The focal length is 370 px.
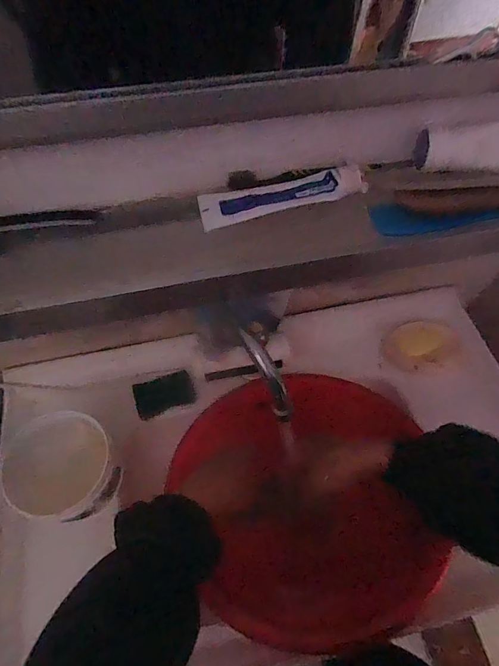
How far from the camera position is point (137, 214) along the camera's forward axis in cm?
47.0

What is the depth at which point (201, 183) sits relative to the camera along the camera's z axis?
0.478 m

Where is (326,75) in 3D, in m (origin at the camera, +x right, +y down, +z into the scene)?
(0.085, -0.287, 0.416)

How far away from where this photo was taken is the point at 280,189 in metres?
0.384

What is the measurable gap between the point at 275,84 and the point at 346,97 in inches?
3.28

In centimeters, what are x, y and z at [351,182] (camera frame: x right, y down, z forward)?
(9.9, -14.6, 36.2)

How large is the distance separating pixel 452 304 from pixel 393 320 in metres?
0.102

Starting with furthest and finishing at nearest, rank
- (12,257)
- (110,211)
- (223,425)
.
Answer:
1. (223,425)
2. (110,211)
3. (12,257)

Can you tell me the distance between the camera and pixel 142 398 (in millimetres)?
597

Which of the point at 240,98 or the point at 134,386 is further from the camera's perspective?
the point at 134,386

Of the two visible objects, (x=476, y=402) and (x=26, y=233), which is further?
(x=476, y=402)

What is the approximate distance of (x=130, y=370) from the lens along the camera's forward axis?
1.958 feet

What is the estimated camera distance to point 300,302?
0.639 metres

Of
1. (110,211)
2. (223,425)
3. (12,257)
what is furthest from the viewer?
(223,425)

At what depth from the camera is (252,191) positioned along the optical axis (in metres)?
0.384

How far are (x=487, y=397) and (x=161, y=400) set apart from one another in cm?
51.7

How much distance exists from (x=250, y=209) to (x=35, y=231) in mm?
240

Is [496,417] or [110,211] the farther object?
[496,417]

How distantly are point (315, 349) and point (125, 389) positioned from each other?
32.0cm

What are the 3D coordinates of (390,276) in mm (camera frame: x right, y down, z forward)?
(243, -98, 641)

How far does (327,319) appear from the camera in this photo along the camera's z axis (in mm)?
643

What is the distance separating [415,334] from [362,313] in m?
0.095

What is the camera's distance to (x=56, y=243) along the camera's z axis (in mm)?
429
